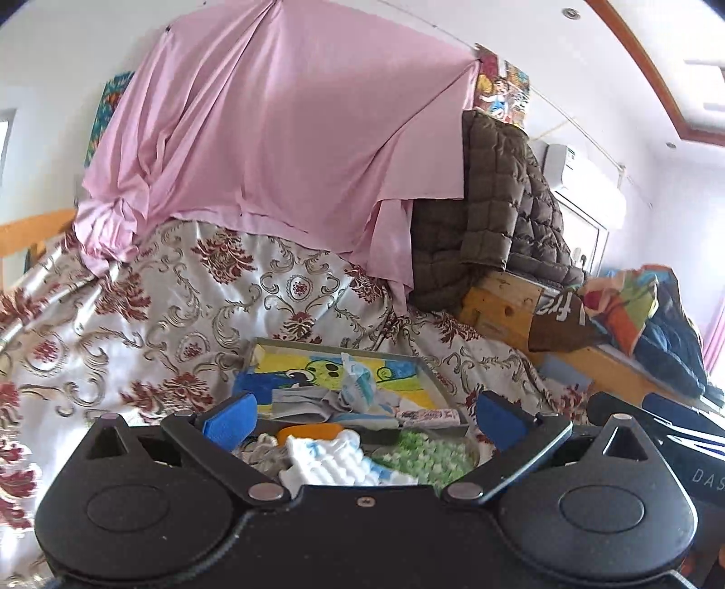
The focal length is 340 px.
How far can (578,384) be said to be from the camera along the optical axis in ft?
1.95

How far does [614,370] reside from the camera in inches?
20.63

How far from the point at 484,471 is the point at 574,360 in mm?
687

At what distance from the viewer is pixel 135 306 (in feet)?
1.77

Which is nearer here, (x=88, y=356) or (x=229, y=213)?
(x=88, y=356)

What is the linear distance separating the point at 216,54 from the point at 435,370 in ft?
4.06

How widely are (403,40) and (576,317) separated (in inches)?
49.40

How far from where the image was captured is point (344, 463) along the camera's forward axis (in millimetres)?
310

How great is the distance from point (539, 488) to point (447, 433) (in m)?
0.44

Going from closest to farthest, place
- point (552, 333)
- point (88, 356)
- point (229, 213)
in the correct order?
1. point (88, 356)
2. point (552, 333)
3. point (229, 213)

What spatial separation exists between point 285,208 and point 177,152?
42.2cm

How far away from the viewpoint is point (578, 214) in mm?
1773

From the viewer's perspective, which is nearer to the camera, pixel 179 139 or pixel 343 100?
pixel 179 139

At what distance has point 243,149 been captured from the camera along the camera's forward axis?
0.96 metres

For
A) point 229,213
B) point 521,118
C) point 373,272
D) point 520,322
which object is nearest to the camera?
point 520,322

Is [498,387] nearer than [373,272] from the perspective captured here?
Yes

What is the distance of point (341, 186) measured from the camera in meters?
1.15

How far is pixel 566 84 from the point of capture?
4.748 feet

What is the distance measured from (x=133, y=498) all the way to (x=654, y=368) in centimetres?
70.6

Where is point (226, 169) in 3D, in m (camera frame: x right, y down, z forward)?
(-0.453, -0.465, 0.963)

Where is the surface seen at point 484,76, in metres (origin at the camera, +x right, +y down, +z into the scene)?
(0.547, -1.102, 1.226)

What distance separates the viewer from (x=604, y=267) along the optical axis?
2050 mm

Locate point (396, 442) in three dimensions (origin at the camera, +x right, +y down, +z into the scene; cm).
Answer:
(3.9, 17.0, 42.3)
